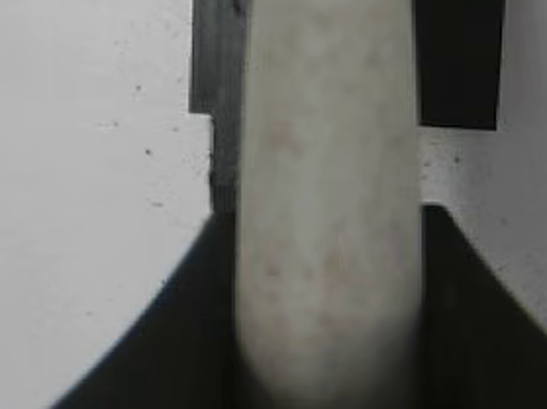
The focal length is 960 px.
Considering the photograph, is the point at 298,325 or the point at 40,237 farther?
the point at 40,237

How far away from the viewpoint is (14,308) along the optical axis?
266 millimetres

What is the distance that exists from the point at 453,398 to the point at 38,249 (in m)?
0.195

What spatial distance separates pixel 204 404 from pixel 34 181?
18.7 centimetres

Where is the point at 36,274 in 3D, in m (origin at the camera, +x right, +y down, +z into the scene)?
(-0.062, 0.018, 0.263)

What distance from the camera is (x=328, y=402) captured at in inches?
3.46

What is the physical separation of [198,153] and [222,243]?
0.145m

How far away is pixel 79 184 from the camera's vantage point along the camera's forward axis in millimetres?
256

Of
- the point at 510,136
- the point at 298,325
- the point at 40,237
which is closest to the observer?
the point at 298,325

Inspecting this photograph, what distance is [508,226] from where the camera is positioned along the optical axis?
24.3 cm

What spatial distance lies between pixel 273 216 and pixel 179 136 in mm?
164

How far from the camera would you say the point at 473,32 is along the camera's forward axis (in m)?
0.229

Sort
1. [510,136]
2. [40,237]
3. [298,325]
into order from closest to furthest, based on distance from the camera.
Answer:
1. [298,325]
2. [510,136]
3. [40,237]

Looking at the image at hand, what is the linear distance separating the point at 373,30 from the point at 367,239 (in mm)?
19

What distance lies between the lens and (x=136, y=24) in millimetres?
244

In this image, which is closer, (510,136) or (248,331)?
(248,331)

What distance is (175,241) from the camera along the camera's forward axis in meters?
0.256

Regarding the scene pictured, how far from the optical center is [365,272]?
87 millimetres

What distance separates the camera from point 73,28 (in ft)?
0.810

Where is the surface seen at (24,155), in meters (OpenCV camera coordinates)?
(-0.064, -0.013, 0.256)

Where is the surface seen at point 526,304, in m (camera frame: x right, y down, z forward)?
(0.065, 0.025, 0.247)

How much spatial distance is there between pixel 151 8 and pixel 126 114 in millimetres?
28
